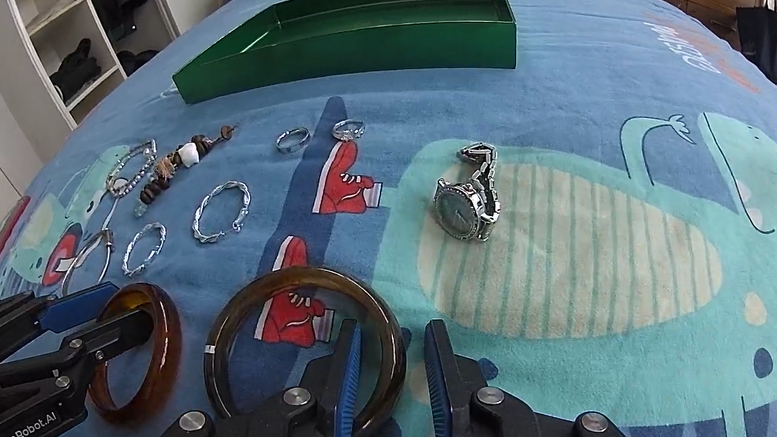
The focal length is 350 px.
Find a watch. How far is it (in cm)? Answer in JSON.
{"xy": [467, 209], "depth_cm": 13.2}
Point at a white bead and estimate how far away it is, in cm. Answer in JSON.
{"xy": [189, 156], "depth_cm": 20.8}
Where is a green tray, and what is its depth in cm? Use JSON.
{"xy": [427, 11], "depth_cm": 32.4}
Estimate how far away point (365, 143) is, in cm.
17.8
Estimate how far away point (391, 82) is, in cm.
21.4
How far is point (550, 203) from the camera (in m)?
0.14
